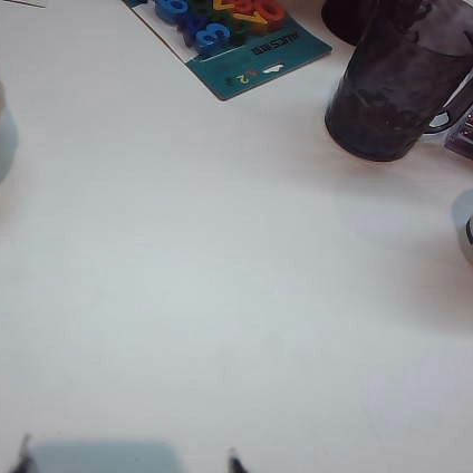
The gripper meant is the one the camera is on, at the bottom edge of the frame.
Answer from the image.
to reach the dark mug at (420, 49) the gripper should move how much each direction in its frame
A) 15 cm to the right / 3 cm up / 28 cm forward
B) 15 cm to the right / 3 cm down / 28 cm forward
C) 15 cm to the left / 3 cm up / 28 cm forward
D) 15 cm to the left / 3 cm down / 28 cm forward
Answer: A
